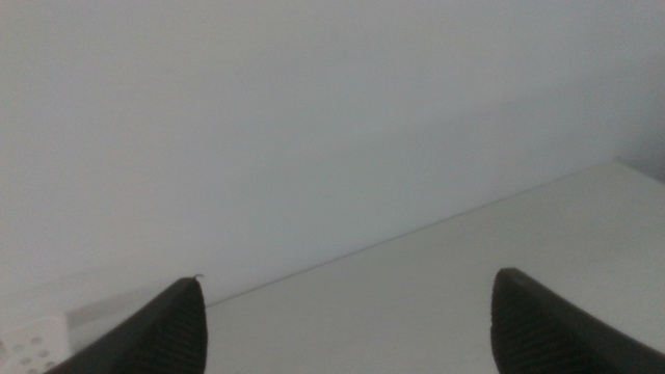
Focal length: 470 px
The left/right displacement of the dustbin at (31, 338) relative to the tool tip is 28.7 cm left.
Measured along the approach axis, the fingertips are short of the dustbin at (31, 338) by 26.4 cm.
